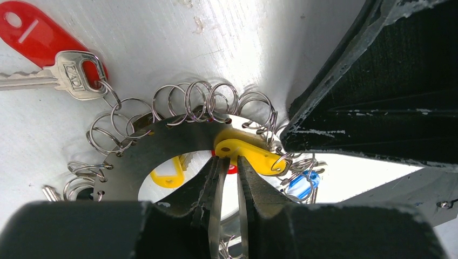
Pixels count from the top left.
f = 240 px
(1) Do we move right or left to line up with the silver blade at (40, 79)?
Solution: left
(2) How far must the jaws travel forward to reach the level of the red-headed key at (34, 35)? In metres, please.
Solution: 0.018 metres
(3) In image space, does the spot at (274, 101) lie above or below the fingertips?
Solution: above
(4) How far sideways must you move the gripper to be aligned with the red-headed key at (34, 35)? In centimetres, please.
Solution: left: 8.7 centimetres
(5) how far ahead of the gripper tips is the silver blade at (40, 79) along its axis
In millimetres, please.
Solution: 10 millimetres
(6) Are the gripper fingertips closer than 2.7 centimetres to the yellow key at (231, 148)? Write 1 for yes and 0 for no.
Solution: 1
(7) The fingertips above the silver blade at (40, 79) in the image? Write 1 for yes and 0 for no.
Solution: 0
